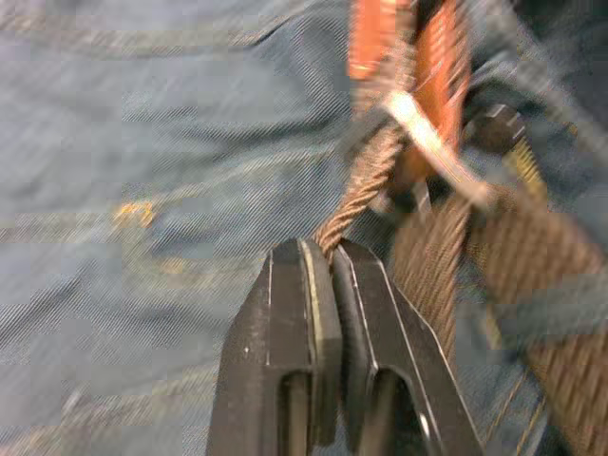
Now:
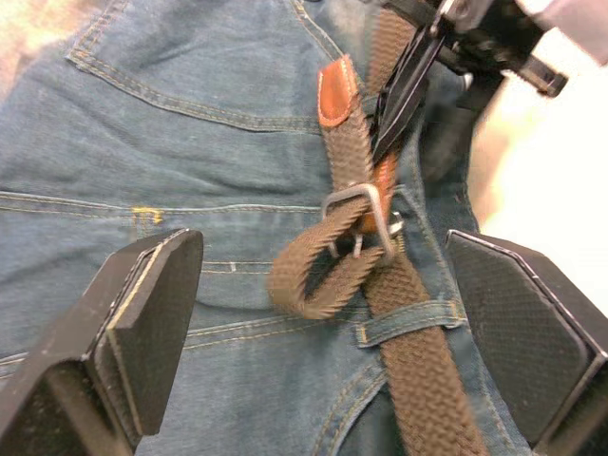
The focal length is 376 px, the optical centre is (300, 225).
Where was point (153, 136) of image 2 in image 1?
[116, 99]
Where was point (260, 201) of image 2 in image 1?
[277, 152]
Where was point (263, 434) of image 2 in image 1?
out of view
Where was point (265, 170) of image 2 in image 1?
[277, 102]
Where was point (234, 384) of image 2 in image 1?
hidden
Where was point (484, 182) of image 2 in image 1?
out of view
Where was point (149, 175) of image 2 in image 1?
[124, 157]
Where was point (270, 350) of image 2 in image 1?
hidden
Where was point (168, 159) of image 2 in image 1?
[143, 126]
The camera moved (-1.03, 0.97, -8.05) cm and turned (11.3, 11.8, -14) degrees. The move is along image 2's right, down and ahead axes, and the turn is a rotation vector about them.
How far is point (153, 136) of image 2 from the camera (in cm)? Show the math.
Match in image 1: (116, 99)
Lens distortion: small
Without the rotation = (116, 99) rotated by (-11.3, -11.8, 14) degrees = (55, 115)
Disparity in x = 55 - 153 = -98 px
Pixels from centre = 55 - 300 = -245 px
Depth = (focal length * move right - pixels from centre * move ahead) / disparity = (376 * (-1.03) - (-245) * (-8.05)) / (-98) = (-387.28 - 1972.25) / (-98) = -2359.53 / (-98) = 24.1 cm
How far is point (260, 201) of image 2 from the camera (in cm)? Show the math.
Match in image 1: (277, 152)
Lens distortion: small
Without the rotation = (277, 152) rotated by (-11.3, -11.8, 14) degrees = (209, 213)
Disparity in x = 209 - 260 = -51 px
Pixels from centre = 209 - 300 = -91 px
Depth = (focal length * move right - pixels from centre * move ahead) / disparity = (376 * (-1.03) - (-91) * (-8.05)) / (-51) = (-387.28 - 732.55) / (-51) = -1119.83 / (-51) = 22.0 cm
